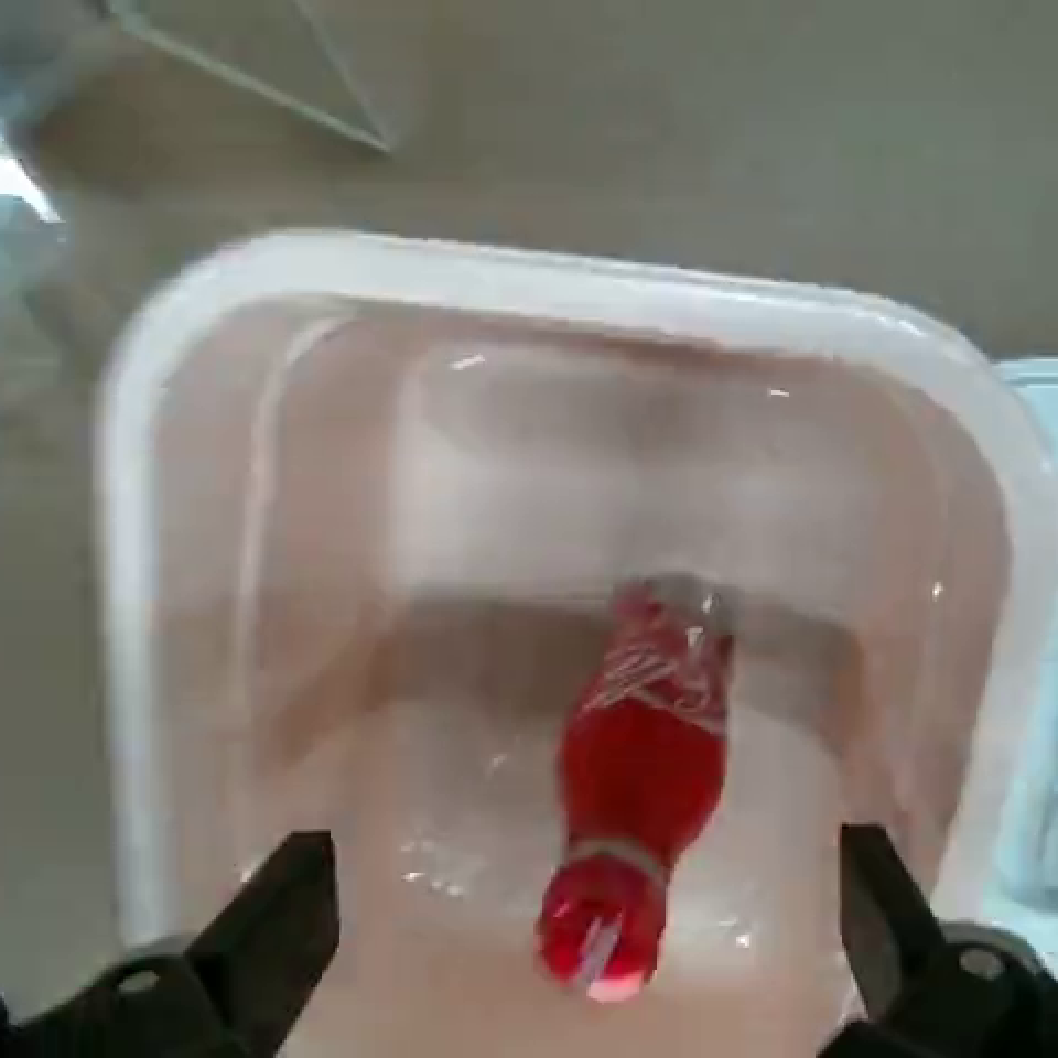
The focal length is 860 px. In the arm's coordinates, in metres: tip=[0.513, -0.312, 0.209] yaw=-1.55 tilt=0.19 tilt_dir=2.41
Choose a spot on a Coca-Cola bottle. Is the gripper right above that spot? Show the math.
Coca-Cola bottle: at (642, 765)
Spot straight below the gripper: (686, 546)
Gap right in the picture ≈ -0.002 m
Gap up in the picture ≈ -0.031 m
Picture right, in the arm's axes = (cos(yaw), sin(yaw)) = (cos(-1.55), sin(-1.55)) = (0.021, -1.000)
Picture up, in the arm's axes = (-sin(yaw), cos(yaw)) = (1.000, 0.021)
Move = gap right · picture right + gap up · picture up = -0.002 · (0.021, -1.000) + (-0.031) · (1.000, 0.021) = (-0.031, 0.001) m
Goal = tip + move = (0.513, -0.312) + (-0.031, 0.001) = (0.482, -0.311) m
Length of the move = √((-0.031)² + 0.001²) = 0.031 m
Lined up (within 0.02 m)? 0.031 ≥ 0.02, so no
